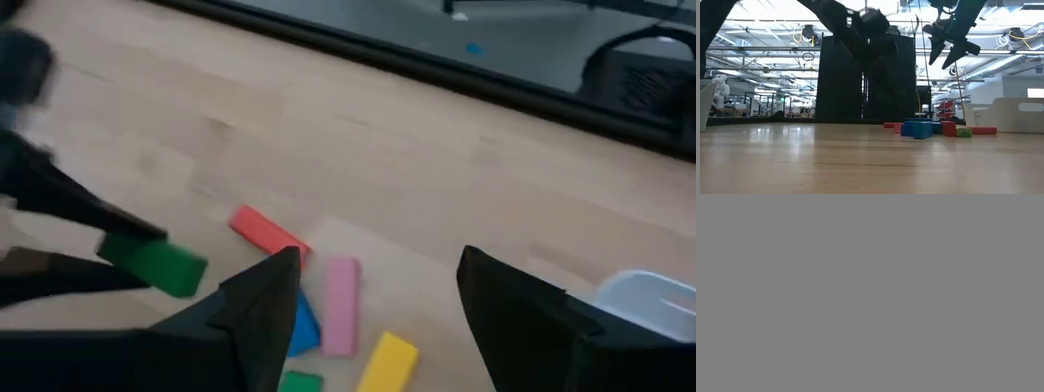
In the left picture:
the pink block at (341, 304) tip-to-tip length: 7.5 centimetres
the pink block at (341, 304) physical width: 2.6 centimetres
